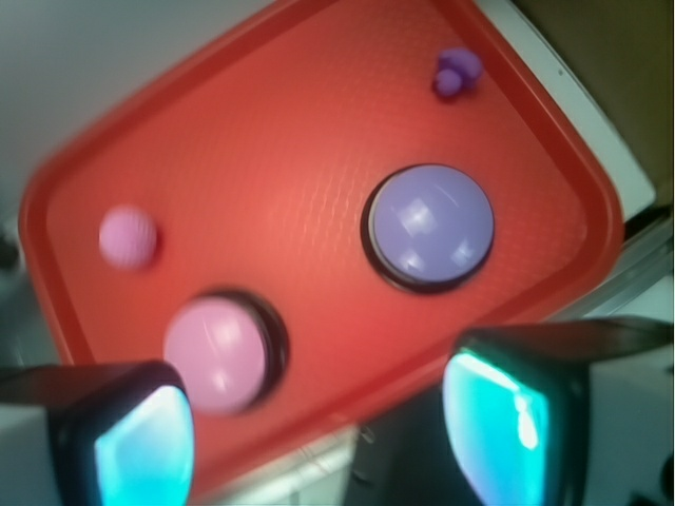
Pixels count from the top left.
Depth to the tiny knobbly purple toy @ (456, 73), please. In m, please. 0.234 m.
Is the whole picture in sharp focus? No, parts of it are blurry
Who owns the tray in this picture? The photo can't tell me who owns the tray.
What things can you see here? Two domed buttons, a ball, a small purple object, a tray and gripper fingers
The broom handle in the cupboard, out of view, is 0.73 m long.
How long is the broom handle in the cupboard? The broom handle is 0.73 m long.
